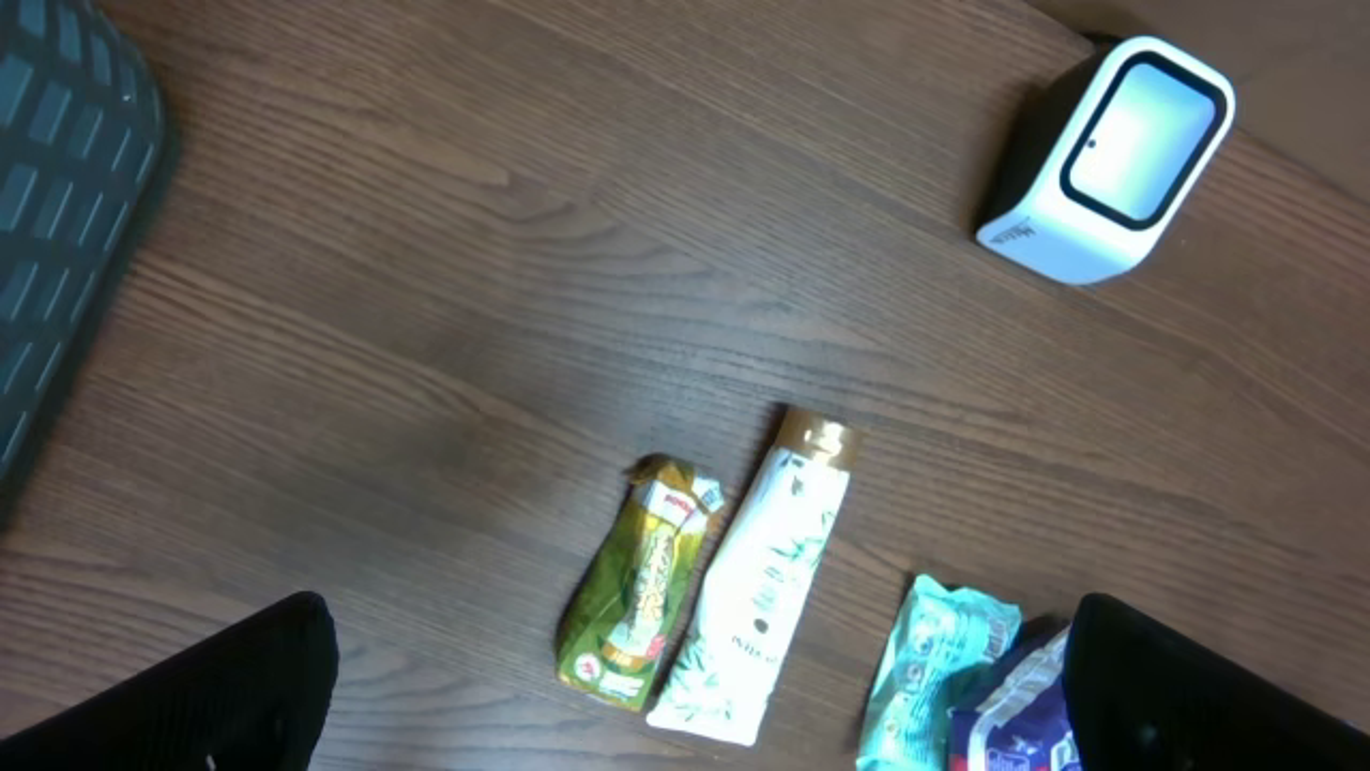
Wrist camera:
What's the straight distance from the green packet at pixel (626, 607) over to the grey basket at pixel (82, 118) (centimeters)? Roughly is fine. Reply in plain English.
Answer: As the crow flies, the green packet at pixel (626, 607) to the grey basket at pixel (82, 118) is 33 cm.
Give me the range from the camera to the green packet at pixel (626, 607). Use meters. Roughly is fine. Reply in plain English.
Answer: The green packet at pixel (626, 607) is at a depth of 0.38 m.
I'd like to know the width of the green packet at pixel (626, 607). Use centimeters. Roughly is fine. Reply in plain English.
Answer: The span of the green packet at pixel (626, 607) from edge to edge is 6 cm.
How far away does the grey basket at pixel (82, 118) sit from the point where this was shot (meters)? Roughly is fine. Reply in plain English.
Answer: Measured from the camera, the grey basket at pixel (82, 118) is 0.29 m away.
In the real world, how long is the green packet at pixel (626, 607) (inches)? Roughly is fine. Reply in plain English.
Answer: The object referred to as the green packet at pixel (626, 607) is roughly 5 in long.
